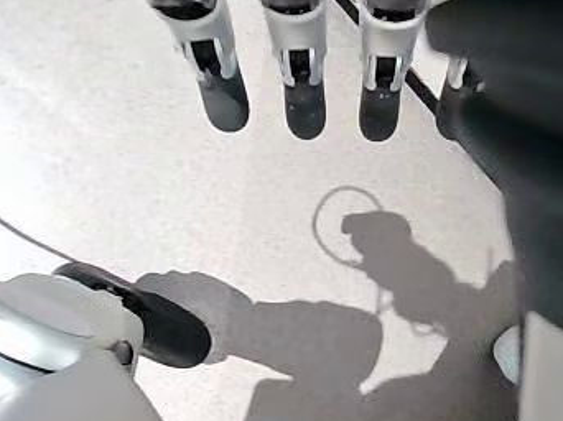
So how far away from us is the spot at column 437, row 365 in this picture?
Answer: 77.5 centimetres
Along the viewing direction, how far away is the spot at column 420, row 305?
Answer: 77.6 centimetres
Checking: how far is the spot at column 438, row 383 from the spot at column 7, row 313?
Answer: 67.2 centimetres
Which is more close to camera, the spot at column 7, row 313 or the spot at column 438, row 383?
Answer: the spot at column 7, row 313
